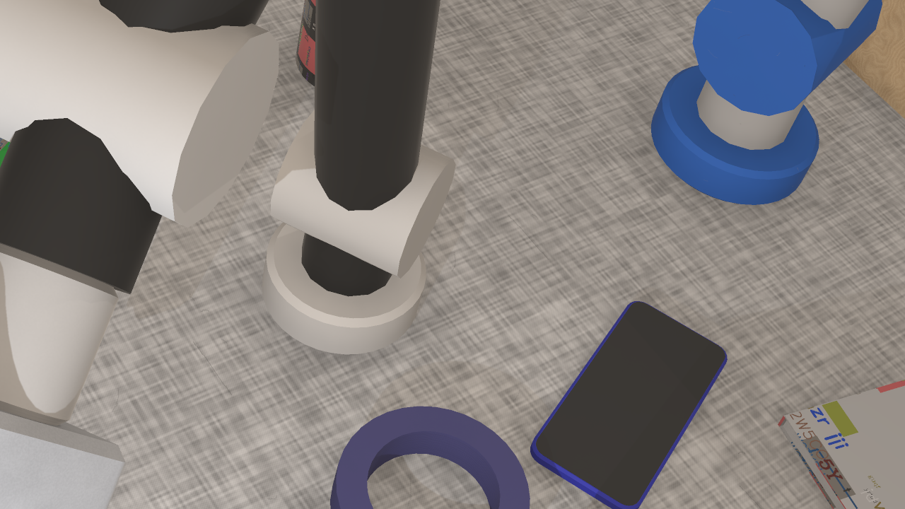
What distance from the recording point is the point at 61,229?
1.573ft

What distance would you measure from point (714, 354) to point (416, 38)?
36.3 cm

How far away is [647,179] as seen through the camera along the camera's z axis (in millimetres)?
1038

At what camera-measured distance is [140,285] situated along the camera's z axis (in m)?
0.884

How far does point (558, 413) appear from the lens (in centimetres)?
87.5

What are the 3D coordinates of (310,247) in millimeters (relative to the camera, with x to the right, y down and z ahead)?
(-85, -4, 857)

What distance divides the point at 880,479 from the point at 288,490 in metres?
0.366

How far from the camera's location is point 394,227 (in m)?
0.799

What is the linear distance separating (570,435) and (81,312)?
0.436 metres

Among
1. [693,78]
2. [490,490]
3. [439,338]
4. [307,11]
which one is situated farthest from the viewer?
[693,78]

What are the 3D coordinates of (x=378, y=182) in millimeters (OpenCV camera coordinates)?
(-40, -39, 775)

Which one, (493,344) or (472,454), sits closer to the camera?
(472,454)

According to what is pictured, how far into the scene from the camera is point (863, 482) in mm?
884

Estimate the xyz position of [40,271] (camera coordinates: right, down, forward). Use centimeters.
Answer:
(-13.8, 0.6, 48.1)

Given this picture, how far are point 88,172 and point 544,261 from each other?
1.701 feet

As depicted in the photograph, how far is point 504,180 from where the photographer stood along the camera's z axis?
100.8 cm

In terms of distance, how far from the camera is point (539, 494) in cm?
84.4

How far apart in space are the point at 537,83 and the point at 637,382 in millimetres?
281

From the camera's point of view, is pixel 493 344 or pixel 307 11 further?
pixel 307 11

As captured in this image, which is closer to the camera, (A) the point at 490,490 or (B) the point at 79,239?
(B) the point at 79,239

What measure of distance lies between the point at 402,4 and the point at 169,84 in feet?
0.609

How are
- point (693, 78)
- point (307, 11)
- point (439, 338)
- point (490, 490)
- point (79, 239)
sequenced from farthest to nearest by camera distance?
point (693, 78) → point (307, 11) → point (439, 338) → point (490, 490) → point (79, 239)

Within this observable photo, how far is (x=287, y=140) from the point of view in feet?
3.251
